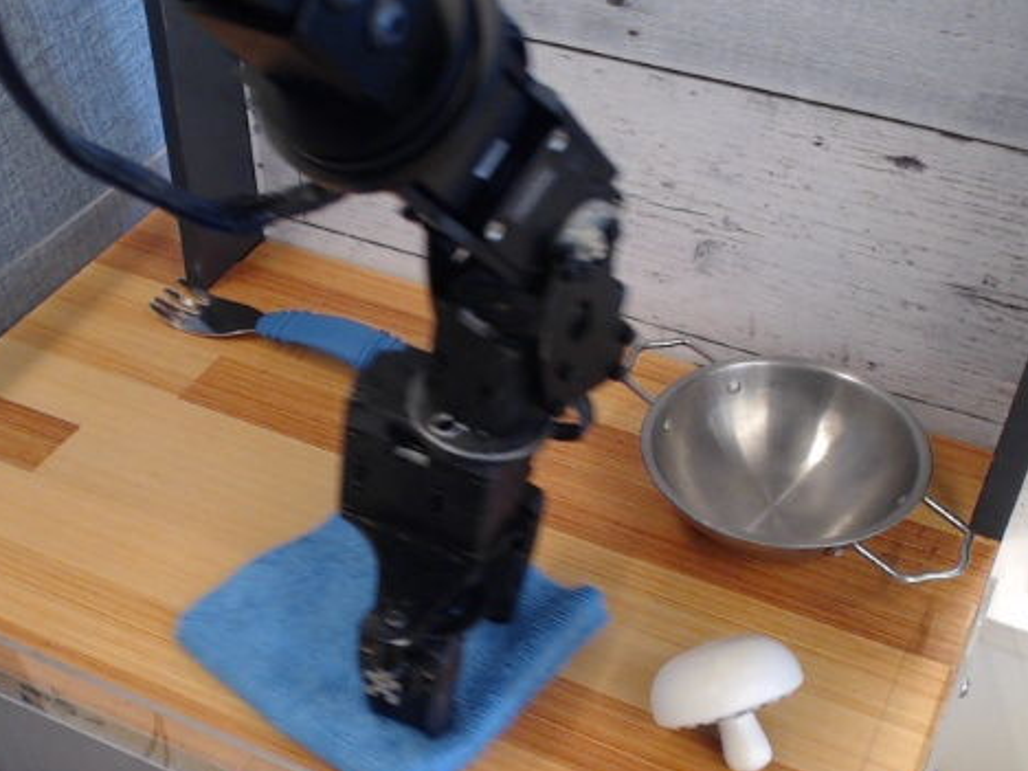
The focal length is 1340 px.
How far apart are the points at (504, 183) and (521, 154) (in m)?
0.007
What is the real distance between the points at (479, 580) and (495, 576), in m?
0.007
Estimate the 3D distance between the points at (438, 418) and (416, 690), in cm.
8.4
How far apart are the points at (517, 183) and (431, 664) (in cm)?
15.2
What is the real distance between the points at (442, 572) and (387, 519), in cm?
2.4
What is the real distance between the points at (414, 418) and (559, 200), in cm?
8.7
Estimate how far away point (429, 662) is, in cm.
38.0
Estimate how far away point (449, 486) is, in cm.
37.1
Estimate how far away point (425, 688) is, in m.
0.388
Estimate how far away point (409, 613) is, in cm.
36.7
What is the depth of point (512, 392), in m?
0.343
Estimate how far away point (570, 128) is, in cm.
28.1
